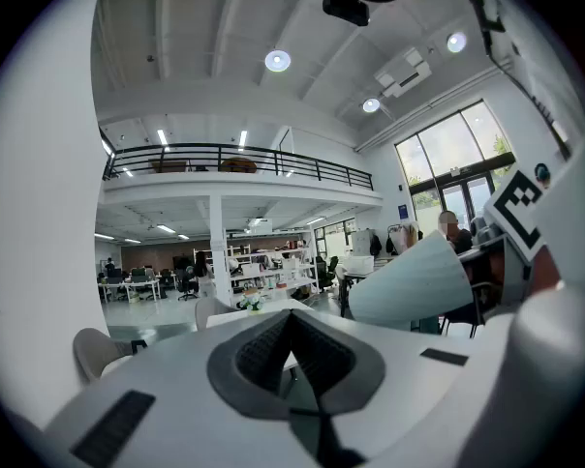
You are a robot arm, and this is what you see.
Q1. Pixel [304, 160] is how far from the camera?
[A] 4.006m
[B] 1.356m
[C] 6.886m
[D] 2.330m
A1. [A]

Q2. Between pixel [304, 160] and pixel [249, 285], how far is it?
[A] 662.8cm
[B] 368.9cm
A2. [B]

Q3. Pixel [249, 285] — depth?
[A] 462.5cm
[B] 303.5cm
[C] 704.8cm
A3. [B]

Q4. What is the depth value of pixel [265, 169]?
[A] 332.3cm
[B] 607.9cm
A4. [A]

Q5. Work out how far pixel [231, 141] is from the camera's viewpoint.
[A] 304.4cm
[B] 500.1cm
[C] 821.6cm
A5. [B]

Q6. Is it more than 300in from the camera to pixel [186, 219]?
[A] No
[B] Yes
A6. [A]

